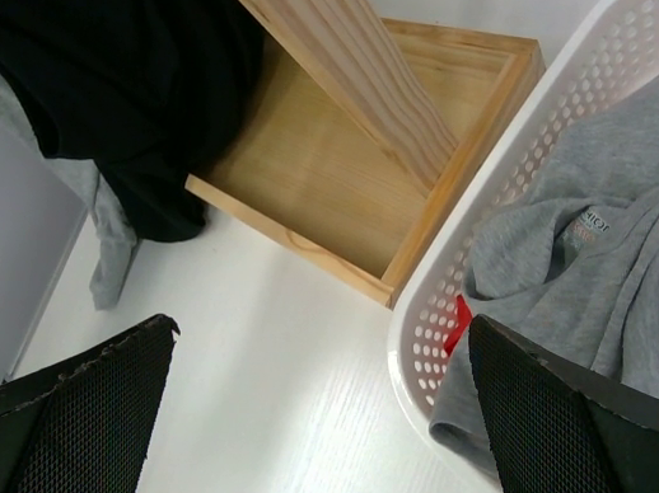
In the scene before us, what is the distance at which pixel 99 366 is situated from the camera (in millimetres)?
101

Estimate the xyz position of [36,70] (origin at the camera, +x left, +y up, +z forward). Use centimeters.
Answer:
(24.1, 14.5, 40.8)

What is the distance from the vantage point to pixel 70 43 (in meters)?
0.41

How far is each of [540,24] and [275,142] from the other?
290mm

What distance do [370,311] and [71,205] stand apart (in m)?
0.59

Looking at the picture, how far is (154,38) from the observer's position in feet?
1.44

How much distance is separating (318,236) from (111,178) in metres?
0.22

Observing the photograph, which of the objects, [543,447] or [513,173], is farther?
[513,173]

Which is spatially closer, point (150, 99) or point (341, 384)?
point (341, 384)

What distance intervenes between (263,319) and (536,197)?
0.30 m

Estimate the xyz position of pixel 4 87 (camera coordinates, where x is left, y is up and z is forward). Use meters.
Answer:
(0.340, 0.167, 0.518)

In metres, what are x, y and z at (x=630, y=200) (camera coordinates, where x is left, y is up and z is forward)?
(-0.158, 0.024, 0.260)

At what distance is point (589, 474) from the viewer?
3.16 inches

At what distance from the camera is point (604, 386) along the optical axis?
0.09 metres

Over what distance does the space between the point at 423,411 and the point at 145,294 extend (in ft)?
1.38

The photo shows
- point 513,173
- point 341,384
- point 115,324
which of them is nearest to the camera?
point 513,173

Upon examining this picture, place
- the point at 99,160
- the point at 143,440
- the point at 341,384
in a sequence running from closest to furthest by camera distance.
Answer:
1. the point at 143,440
2. the point at 341,384
3. the point at 99,160

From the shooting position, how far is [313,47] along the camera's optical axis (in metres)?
0.25

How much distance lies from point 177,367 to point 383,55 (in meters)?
0.40

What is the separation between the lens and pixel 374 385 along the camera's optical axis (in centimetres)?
41.3

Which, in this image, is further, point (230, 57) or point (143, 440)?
point (230, 57)

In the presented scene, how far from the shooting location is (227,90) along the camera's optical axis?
0.51m

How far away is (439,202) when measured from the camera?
0.38 metres
